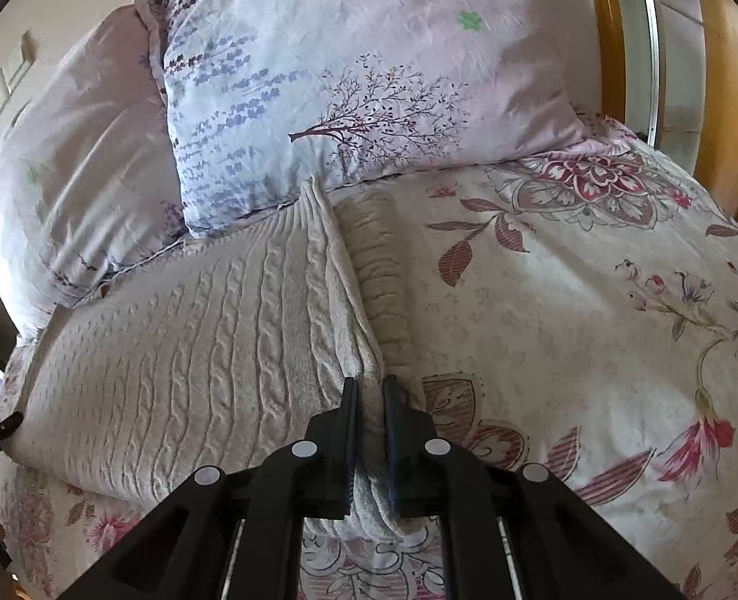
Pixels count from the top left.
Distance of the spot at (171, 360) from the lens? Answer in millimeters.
About 158 mm.
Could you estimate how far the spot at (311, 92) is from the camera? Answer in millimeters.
About 207 mm.
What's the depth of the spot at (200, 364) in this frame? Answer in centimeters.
About 15.1 cm.
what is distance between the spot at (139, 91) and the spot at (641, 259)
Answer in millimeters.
About 476 mm.
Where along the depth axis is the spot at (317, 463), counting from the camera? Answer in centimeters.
About 7.2 cm.
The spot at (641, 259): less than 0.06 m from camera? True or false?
False.
